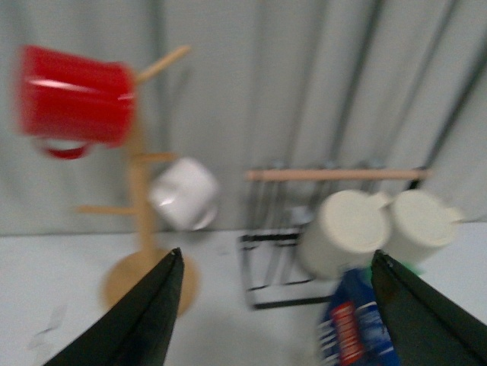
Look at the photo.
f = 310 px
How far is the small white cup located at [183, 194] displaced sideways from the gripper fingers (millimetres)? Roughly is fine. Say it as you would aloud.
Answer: Left by seventy-six millimetres.
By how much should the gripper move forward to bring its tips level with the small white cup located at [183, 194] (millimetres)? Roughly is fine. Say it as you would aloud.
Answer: Two hundred sixteen millimetres.
